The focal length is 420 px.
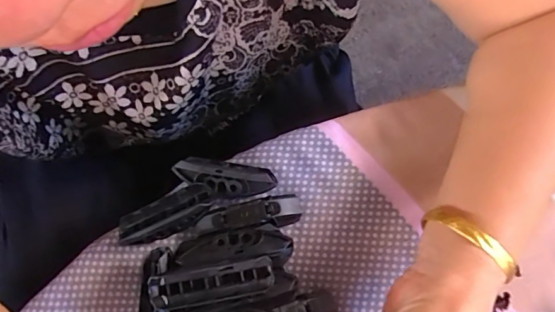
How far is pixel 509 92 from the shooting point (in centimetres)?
26.7

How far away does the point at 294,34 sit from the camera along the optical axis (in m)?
0.345

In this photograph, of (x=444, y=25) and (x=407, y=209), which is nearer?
(x=407, y=209)

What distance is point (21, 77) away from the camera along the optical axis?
0.274 metres

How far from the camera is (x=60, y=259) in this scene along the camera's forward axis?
1.179 feet

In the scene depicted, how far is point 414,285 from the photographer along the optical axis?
0.770 ft

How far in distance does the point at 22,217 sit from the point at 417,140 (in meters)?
0.355

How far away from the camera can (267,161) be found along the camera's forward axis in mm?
306

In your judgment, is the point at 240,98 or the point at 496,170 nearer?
the point at 496,170

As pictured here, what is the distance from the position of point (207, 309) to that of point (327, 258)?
9.0 cm

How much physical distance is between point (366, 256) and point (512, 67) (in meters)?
0.155

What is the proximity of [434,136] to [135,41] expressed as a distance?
0.224m

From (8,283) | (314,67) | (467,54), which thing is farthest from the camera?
(467,54)

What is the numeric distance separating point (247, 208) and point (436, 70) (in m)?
0.966

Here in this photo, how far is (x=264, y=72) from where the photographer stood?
1.249 feet

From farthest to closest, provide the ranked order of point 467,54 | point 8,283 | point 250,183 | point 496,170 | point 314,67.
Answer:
point 467,54 > point 314,67 > point 8,283 > point 250,183 > point 496,170

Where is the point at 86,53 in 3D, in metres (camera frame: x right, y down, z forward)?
(-0.131, -0.070, 0.282)

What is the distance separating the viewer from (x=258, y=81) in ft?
1.270

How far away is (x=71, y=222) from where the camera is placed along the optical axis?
38.8 centimetres

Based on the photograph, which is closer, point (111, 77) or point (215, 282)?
point (215, 282)

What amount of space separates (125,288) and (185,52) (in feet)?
0.557

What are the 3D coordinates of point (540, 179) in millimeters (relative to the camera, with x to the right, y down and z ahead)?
(150, 13, 249)

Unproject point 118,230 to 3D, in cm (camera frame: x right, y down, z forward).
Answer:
(-11.6, 5.4, 30.5)
